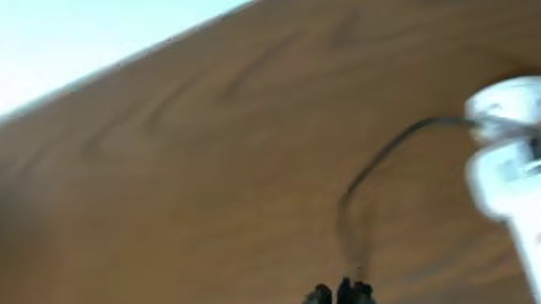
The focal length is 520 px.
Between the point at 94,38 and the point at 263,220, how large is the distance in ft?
1.016

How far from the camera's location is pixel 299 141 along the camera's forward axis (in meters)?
0.502

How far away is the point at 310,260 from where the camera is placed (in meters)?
0.459

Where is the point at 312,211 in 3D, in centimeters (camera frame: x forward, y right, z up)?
(47.3, 4.0, -5.5)

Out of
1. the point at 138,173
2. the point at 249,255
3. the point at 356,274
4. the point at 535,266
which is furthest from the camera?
the point at 138,173

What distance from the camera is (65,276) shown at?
0.601 metres

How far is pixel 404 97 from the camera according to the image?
0.462 meters

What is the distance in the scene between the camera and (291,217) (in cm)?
48.2

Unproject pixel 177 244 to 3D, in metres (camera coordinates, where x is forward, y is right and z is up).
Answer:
(0.537, -0.093, -0.094)

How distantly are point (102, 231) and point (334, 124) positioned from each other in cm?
29.3

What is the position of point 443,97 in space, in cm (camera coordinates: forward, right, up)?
(44.3, 15.4, 4.8)

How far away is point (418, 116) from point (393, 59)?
6.5 cm

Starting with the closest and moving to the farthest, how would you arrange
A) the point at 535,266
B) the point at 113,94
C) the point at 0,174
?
the point at 535,266, the point at 113,94, the point at 0,174

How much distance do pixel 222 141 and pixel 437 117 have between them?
226 mm

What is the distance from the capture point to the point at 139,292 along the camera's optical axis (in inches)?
21.37

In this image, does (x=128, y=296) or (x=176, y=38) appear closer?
(x=128, y=296)

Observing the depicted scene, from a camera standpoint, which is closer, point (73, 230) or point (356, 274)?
point (356, 274)

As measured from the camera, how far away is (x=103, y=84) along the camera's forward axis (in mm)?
668

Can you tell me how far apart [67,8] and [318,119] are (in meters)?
0.302

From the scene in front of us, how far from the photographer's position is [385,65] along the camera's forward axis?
481 millimetres

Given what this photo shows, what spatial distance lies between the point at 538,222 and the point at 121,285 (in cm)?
41.4

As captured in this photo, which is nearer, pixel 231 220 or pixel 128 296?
pixel 231 220

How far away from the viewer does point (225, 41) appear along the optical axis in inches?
23.22
